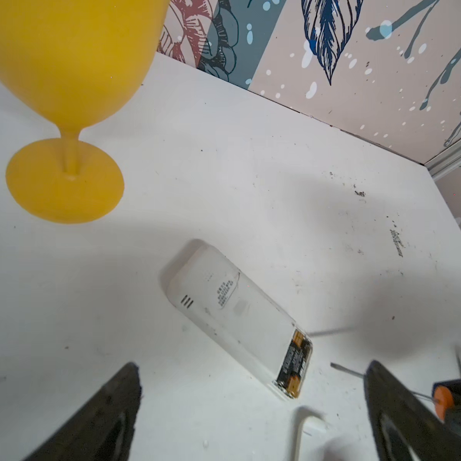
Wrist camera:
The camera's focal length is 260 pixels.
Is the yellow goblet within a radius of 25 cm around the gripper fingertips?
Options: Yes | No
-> Yes
